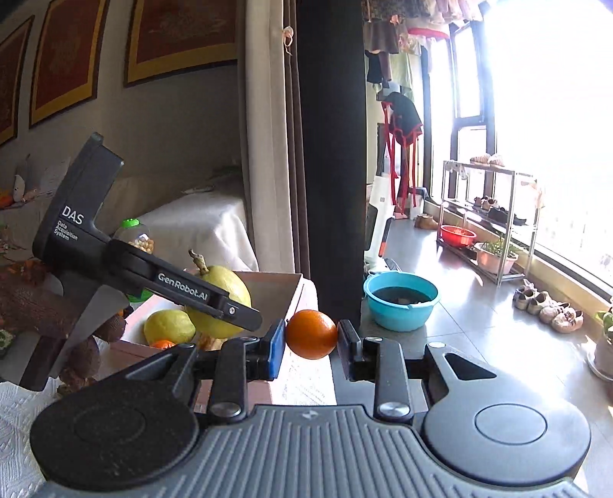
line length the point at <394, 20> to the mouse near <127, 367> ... Mouse not visible
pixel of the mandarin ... <311, 334>
